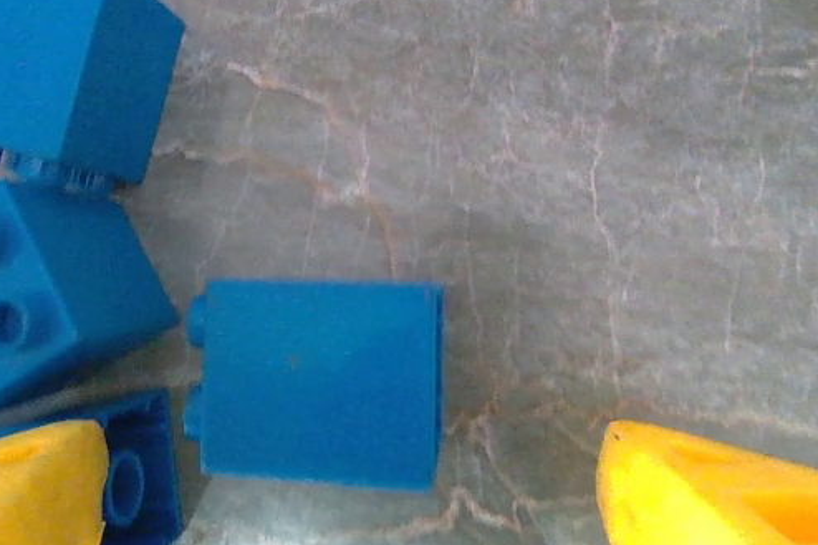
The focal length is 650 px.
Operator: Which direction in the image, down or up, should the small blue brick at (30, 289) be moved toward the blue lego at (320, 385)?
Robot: down
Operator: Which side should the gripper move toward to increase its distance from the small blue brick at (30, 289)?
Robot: right
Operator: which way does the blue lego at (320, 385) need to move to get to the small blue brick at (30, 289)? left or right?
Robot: left
